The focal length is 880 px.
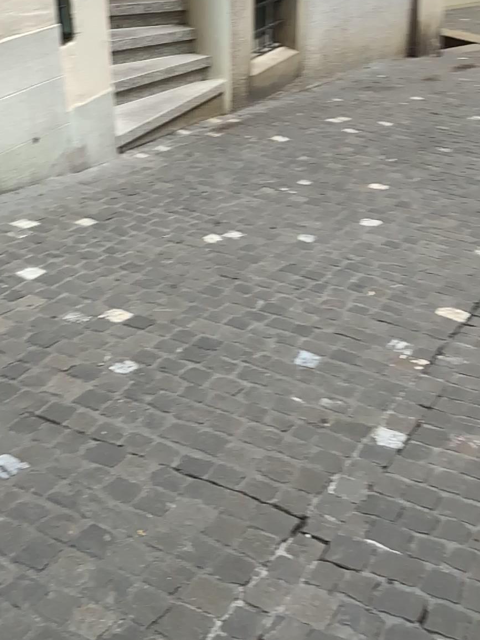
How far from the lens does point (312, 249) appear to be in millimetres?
4057

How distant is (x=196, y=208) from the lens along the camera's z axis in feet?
14.5

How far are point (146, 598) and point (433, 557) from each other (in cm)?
71

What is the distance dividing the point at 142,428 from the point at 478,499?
0.97m

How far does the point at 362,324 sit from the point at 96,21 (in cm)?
242

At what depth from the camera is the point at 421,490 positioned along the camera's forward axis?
2493mm

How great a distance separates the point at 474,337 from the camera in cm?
342

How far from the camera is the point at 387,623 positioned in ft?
6.64

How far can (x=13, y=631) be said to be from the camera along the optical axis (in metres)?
1.92

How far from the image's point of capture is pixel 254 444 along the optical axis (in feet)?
8.63

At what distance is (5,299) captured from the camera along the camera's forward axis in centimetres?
332

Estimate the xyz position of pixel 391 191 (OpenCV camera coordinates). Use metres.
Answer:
(0.86, -0.72, 4.93)

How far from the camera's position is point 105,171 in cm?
481

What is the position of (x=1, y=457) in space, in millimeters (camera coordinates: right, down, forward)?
(-657, 377, 2444)

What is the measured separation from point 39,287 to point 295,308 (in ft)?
3.34

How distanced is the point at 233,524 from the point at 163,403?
57 centimetres

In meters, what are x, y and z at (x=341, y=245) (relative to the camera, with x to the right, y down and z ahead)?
(0.48, -0.35, 4.14)
